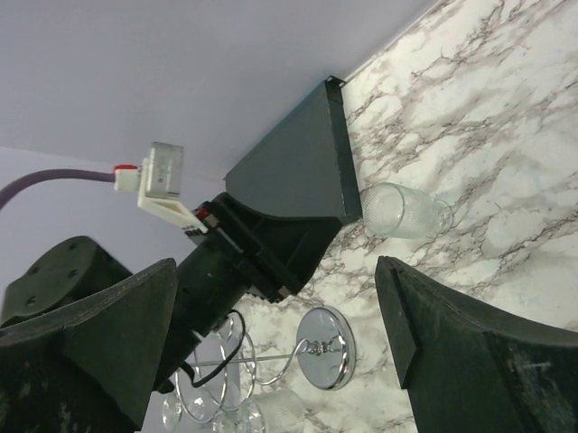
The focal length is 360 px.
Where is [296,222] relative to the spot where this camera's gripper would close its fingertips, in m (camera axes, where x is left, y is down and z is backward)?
(-0.010, -0.017, -0.155)

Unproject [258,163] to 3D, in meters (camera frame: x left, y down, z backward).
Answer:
(0.081, -0.136, -0.871)

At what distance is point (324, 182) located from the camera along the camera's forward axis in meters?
0.655

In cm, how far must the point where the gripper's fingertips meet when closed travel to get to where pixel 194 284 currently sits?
13.7

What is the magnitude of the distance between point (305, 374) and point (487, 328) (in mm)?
664

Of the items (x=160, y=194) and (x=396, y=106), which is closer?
(x=160, y=194)

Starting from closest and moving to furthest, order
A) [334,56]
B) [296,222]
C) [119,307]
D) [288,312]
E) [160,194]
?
[119,307] → [160,194] → [296,222] → [334,56] → [288,312]

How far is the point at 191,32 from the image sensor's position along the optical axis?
1.910 ft

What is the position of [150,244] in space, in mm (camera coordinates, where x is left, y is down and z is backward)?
(377, 66, -939)

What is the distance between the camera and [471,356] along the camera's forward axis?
7.2cm

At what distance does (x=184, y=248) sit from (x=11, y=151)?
46.5 centimetres

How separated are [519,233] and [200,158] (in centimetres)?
77.7

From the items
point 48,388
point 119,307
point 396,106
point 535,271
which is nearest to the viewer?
point 48,388

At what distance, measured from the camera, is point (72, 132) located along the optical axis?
0.800 metres

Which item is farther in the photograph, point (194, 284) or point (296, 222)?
point (296, 222)

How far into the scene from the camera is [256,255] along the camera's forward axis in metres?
0.275

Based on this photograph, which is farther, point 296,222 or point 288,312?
point 288,312

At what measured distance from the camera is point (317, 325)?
661mm

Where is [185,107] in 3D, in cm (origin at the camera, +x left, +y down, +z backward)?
(23.0, -24.1, -76.2)

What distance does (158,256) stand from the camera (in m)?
0.941

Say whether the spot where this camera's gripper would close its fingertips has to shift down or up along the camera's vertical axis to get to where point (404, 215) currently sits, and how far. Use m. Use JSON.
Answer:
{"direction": "up", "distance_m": 0.024}

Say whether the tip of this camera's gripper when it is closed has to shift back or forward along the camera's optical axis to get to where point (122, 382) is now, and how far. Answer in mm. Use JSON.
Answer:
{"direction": "back", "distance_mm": 50}

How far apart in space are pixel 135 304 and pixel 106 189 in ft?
3.038

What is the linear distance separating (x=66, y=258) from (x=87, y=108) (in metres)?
0.646

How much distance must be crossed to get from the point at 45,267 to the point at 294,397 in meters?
0.409

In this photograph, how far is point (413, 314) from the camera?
106 millimetres

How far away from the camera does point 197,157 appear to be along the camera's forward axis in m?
0.958
